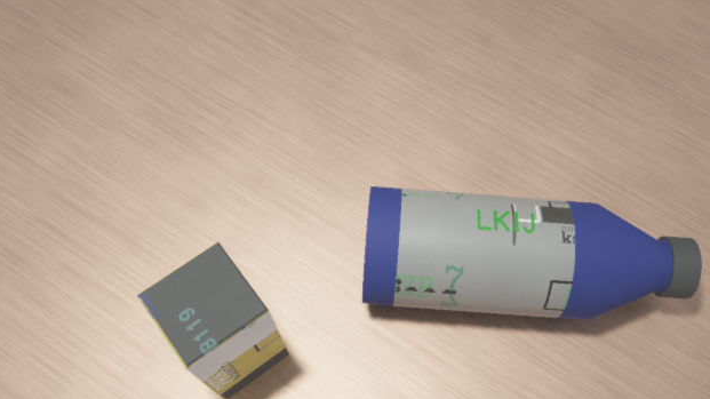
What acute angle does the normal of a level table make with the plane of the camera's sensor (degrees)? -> 65 degrees
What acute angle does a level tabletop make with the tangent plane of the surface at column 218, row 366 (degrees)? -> 90 degrees
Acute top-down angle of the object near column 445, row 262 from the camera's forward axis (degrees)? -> 84 degrees
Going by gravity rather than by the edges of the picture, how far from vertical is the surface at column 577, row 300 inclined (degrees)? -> 29 degrees
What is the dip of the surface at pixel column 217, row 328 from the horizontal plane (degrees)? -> 0 degrees
